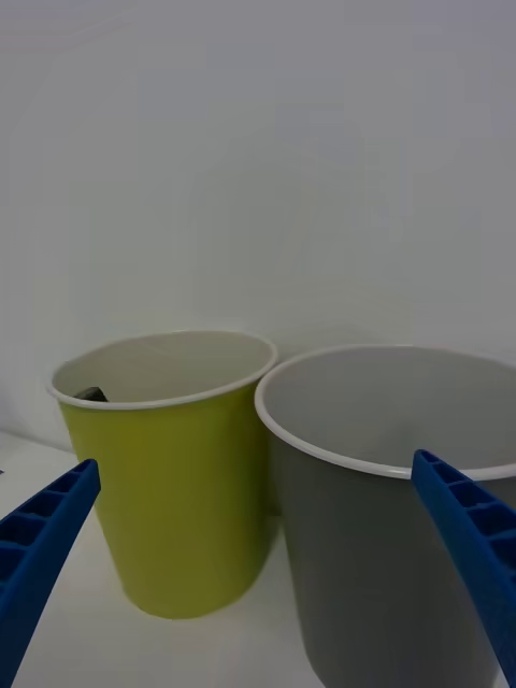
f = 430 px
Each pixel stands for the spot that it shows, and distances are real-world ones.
spatial distance the spot at pixel 462,201 to the spot at pixel 128,353 - 0.36 m
depth of the spot at pixel 452,45 - 0.31 m
d(the spot at pixel 493,145, the spot at pixel 225,170) - 0.23 m
